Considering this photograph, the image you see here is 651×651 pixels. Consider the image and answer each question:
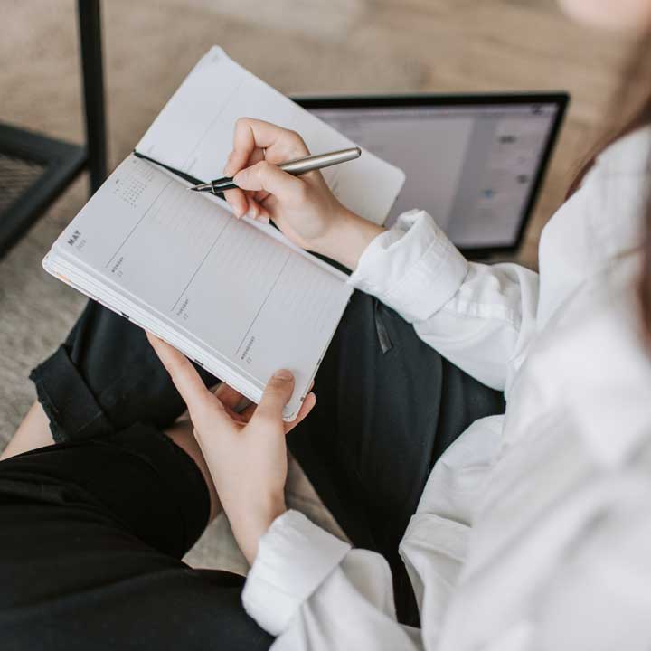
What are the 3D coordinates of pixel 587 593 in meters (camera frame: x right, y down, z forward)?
(0.13, 0.14, 0.35)

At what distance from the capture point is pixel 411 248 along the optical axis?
643 millimetres

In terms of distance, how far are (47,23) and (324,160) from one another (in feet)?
3.52

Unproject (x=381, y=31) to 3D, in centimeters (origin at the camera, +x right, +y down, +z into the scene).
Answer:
(13, -67, 159)

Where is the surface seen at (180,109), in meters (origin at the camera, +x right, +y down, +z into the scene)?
(-0.14, -0.21, 0.68)

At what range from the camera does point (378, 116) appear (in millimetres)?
970

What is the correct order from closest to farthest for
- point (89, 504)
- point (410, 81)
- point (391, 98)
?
point (89, 504), point (391, 98), point (410, 81)

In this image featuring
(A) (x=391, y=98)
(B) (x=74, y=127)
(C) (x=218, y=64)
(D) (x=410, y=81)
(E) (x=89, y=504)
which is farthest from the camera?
(D) (x=410, y=81)

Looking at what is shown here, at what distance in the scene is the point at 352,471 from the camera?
2.19 feet

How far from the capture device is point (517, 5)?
174cm

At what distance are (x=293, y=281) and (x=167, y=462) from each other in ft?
0.67

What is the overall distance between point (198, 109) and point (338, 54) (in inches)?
36.6

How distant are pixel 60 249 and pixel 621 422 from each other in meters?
0.42

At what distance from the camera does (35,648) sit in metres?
0.43

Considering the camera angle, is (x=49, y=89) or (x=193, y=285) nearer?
(x=193, y=285)

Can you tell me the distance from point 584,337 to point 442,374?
0.95 ft

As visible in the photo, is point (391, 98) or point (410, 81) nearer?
point (391, 98)

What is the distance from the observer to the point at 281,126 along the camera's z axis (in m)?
0.71

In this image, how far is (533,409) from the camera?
42cm

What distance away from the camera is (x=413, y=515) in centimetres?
57

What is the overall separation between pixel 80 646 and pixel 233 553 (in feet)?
1.54

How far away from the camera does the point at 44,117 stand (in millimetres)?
1262

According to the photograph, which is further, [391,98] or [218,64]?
[391,98]
